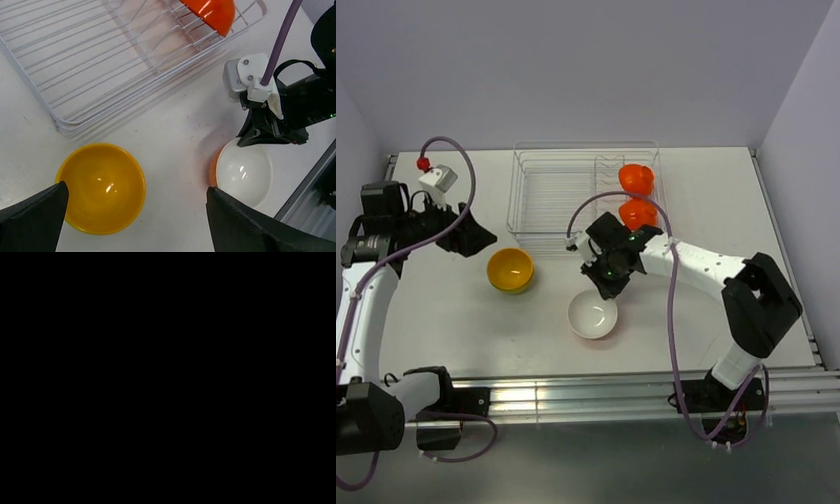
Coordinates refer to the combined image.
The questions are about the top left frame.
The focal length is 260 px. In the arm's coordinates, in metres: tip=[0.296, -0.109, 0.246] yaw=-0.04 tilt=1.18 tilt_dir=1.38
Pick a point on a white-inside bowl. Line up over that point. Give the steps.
White-inside bowl: at (245, 173)
Where the gripper would land: (91, 213)
Gap right in the image ≈ 0.261 m
Gap up in the image ≈ 0.077 m
Image right, in the arm's axes = (cos(yaw), sin(yaw)) = (cos(-0.04), sin(-0.04)) = (0.999, -0.040)
Image up, in the arm's axes = (-sin(yaw), cos(yaw)) = (0.040, 0.999)
Move = gap right × image right + gap up × image up = 0.261 × (0.999, -0.040) + 0.077 × (0.040, 0.999) = (0.264, 0.066) m
Goal = tip + move = (0.296, -0.109) + (0.264, 0.066) = (0.560, -0.043) m
Length of the move = √(0.264² + 0.066²) = 0.272 m
Lined up to begin with (within 0.02 m)? 0.272 ≥ 0.02, so no
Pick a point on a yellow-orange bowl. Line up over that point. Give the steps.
Yellow-orange bowl: at (102, 188)
Where the gripper would land: (91, 213)
Gap right in the image ≈ 0.015 m
Gap up in the image ≈ 0.034 m
Image right, in the arm's axes = (cos(yaw), sin(yaw)) = (cos(-0.04), sin(-0.04)) = (0.999, -0.040)
Image up, in the arm's axes = (-sin(yaw), cos(yaw)) = (0.040, 0.999)
Move = gap right × image right + gap up × image up = 0.015 × (0.999, -0.040) + 0.034 × (0.040, 0.999) = (0.016, 0.033) m
Goal = tip + move = (0.296, -0.109) + (0.016, 0.033) = (0.312, -0.076) m
Length of the move = √(0.016² + 0.033²) = 0.037 m
Lined up to begin with (within 0.02 m)? 0.037 ≥ 0.02, so no
